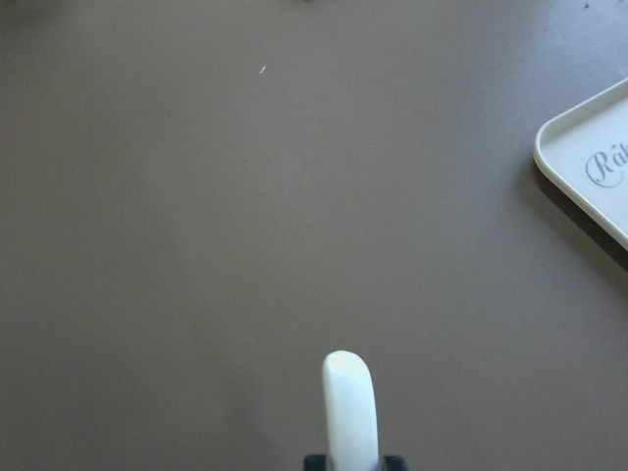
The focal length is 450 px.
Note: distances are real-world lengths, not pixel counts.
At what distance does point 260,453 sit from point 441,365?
0.11 m

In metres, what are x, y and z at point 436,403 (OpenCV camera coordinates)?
(0.066, 0.092, 0.247)

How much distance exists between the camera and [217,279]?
0.953 feet

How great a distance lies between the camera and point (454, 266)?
28.8 centimetres

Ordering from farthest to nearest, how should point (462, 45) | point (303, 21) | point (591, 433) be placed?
point (303, 21), point (462, 45), point (591, 433)

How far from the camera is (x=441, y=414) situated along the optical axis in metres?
0.24

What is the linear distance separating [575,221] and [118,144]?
336 mm

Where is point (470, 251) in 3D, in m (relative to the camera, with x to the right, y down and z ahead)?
(0.100, 0.011, 0.293)

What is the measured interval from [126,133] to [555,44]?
0.37 metres

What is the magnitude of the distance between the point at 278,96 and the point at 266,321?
0.630ft

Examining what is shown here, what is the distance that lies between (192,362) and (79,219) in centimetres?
13.9

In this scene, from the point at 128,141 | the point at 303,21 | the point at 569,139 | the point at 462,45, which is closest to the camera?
the point at 569,139

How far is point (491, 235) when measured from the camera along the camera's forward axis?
0.977 ft

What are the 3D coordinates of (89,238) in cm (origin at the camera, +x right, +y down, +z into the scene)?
(-15.4, 0.3, 31.0)

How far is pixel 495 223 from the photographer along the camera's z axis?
0.992 ft

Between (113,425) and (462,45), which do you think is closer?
(113,425)

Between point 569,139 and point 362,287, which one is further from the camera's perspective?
point 569,139

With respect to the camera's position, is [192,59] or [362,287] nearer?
[362,287]

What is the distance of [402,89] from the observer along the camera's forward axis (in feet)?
1.21

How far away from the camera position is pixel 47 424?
250 millimetres

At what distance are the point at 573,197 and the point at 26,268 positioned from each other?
0.36 meters

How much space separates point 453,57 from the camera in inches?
15.24

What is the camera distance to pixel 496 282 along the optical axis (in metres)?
0.28
